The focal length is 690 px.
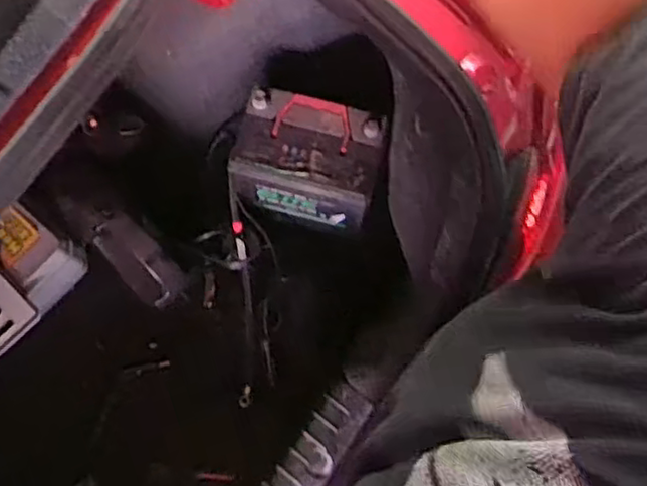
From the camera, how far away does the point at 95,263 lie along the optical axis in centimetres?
103.4

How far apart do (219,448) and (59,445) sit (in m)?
0.239

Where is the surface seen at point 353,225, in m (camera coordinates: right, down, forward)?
(0.043, -0.026, 1.000)

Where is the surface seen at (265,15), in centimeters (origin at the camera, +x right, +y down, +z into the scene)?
(-7.8, -30.8, 92.7)

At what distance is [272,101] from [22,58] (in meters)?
0.479

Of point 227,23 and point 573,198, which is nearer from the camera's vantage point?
point 573,198

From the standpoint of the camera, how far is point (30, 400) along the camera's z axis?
3.369 feet

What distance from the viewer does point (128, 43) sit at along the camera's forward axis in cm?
49.3

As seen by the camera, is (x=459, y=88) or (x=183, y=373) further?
(x=183, y=373)

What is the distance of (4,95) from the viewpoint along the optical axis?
1.529 feet

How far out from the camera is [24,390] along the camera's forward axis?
102.5 cm

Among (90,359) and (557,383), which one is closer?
(557,383)

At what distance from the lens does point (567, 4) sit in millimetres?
343

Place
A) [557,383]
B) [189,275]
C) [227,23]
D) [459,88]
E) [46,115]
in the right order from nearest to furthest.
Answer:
[557,383]
[46,115]
[459,88]
[227,23]
[189,275]

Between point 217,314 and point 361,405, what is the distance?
294 mm

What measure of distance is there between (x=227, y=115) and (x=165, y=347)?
367mm

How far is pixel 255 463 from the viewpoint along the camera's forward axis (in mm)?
1019

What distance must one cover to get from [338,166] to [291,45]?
19.8 cm

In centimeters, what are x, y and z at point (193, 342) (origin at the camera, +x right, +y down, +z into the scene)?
(-19.8, 15.2, 104.4)

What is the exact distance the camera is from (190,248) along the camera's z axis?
1.035 metres

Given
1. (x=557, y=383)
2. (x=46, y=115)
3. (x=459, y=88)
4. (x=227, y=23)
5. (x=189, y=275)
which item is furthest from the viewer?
(x=189, y=275)

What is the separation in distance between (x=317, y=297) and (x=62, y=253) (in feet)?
1.225

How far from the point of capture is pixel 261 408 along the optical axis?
1.023m
